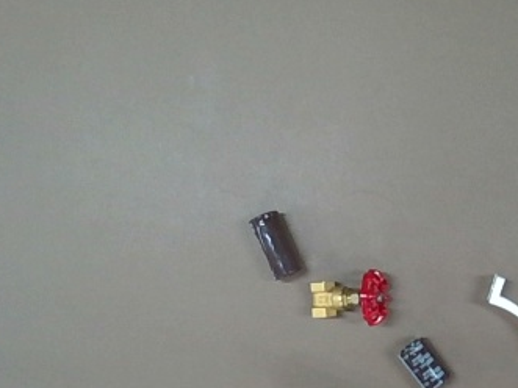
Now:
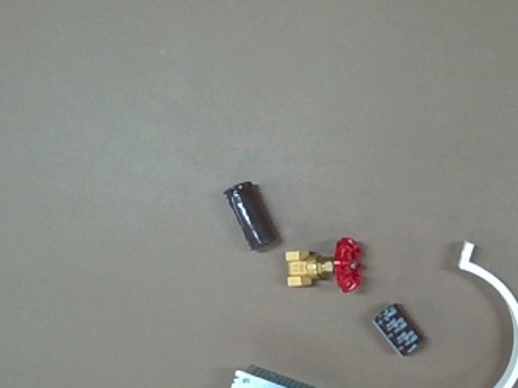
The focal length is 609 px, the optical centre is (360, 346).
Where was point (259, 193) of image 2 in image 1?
[285, 222]
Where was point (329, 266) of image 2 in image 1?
[355, 299]
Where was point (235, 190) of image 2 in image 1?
[261, 219]
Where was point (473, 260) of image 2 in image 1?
[503, 294]
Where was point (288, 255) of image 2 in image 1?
[313, 286]
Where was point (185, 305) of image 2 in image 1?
[208, 334]
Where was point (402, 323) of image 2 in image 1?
[429, 358]
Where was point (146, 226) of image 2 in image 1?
[170, 253]
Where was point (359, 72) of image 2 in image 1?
[389, 101]
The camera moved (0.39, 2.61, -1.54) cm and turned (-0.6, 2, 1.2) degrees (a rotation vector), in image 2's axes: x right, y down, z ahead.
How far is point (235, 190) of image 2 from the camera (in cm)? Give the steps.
Same point in image 1: (261, 219)
Lens distortion: small
With the camera's turn undone = (261, 219) rotated by (0.6, -2, -1.2) degrees = (236, 214)
Parallax in y = 214 - 190 = 24 px
Pixels from centre = 214 - 346 = -132 px
Depth = (focal length * move down - pixels from centre * move ahead) / parallax = (609 * 2.61 - (-132) * (-1.54)) / 24 = (1589.49 - 203.28) / 24 = 1386.21 / 24 = 57.8 cm
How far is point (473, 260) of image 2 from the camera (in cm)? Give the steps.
Same point in image 1: (503, 294)
Lens distortion: small
With the camera's turn undone = (503, 294) rotated by (0.6, -2, -1.2) degrees = (480, 285)
Parallax in y = 285 - 260 = 25 px
Pixels from centre = 285 - 346 = -61 px
Depth = (focal length * move down - pixels from centre * move ahead) / parallax = (609 * 2.61 - (-61) * (-1.54)) / 25 = (1589.49 - 93.94) / 25 = 1495.55 / 25 = 59.8 cm
